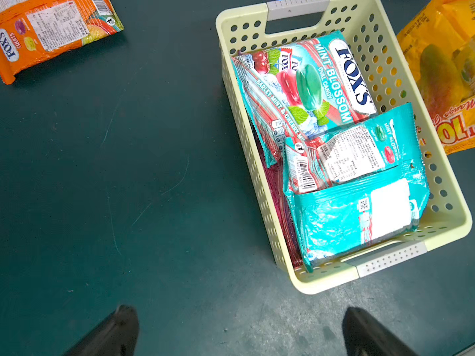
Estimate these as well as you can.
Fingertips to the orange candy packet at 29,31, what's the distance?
Around 40.5 centimeters, I'd say.
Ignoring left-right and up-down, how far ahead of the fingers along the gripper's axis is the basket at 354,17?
30.3 centimeters along the approach axis.
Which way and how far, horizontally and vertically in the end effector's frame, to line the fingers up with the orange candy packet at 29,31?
It's 26.6 centimeters to the left and 13.2 centimeters up in the gripper's frame.
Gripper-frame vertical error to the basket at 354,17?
The up/down offset of the basket at 354,17 from the tool axis, in the end effector's frame, is 14.9 centimeters up.
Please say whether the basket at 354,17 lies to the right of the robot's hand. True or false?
True.
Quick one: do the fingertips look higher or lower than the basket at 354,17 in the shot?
In the shot, the fingertips appear lower than the basket at 354,17.
